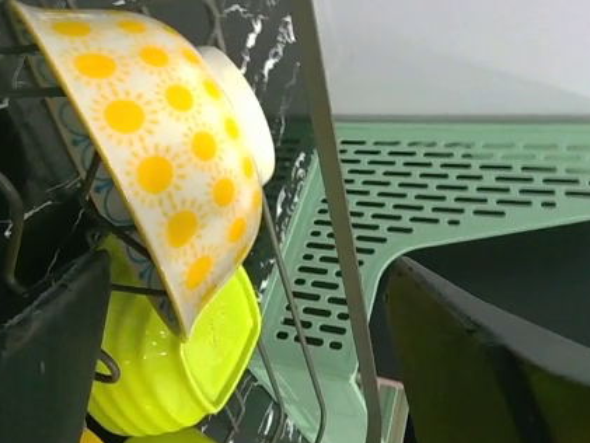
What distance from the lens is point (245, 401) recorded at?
17.46 inches

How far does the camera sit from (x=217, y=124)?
0.15 metres

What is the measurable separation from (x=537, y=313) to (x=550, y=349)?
1.353 ft

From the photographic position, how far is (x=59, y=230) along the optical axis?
246 millimetres

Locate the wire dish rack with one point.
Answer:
(311, 52)

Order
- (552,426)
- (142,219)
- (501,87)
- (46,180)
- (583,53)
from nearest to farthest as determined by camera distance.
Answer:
(552,426)
(142,219)
(46,180)
(583,53)
(501,87)

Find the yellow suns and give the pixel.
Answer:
[156, 149]

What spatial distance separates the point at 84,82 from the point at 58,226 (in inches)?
5.35

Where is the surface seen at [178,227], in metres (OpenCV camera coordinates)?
(-0.030, 0.002, 0.139)

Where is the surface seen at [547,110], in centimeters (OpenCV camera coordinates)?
(21.6, -9.6, 48.2)

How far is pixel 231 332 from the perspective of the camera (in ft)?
0.86

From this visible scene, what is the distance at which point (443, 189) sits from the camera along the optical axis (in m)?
0.48

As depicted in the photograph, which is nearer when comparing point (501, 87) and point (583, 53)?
point (583, 53)

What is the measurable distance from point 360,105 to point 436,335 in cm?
45.0

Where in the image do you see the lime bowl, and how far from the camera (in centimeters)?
(177, 366), 22.6 centimeters

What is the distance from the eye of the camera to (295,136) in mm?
492

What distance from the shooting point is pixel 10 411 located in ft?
0.29

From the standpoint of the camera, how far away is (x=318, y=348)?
41.8 centimetres

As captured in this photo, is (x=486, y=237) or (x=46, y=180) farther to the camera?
(x=486, y=237)

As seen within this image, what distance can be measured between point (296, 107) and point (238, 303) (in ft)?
0.87
